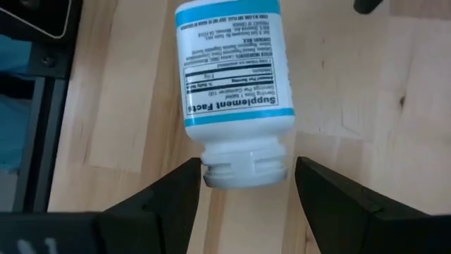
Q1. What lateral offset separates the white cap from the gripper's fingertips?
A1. 0.2 in left

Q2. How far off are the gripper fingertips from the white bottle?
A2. ~1.3 in

